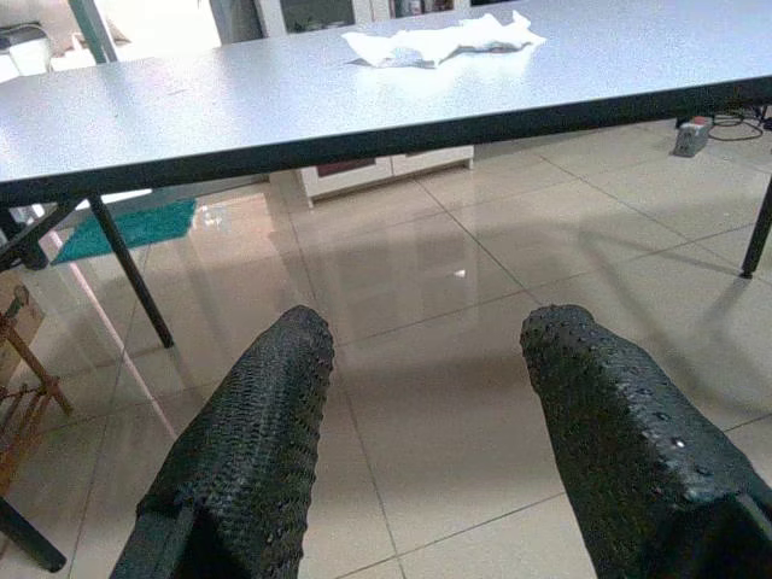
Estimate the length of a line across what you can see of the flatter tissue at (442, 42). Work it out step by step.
True span: about 19.1 cm
Endpoints: (358, 54), (529, 31)
Span in pixels = sqrt((529 - 358)^2 + (54 - 31)^2) = 173 px
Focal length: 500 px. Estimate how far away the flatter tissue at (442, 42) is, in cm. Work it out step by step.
Distance from the camera = focal length * true span / span in pixels = 500 * 19.1 / 173 = 55.2 cm
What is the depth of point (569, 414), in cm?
8.1
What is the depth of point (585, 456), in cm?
7.5
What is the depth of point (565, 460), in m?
0.083
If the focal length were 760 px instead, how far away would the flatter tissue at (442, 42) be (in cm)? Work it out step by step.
Distance from the camera = focal length * true span / span in pixels = 760 * 19.1 / 173 = 83.9 cm
